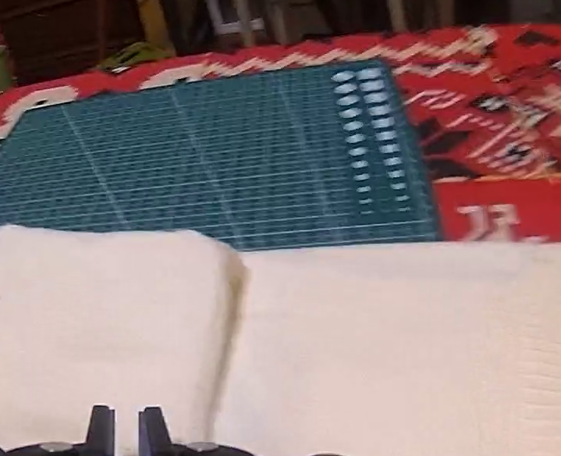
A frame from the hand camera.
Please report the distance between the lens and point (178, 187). 12.9 inches
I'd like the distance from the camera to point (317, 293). 9.0 inches
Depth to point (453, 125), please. 13.5 inches
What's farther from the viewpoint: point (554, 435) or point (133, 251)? point (133, 251)
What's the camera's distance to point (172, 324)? 8.7 inches
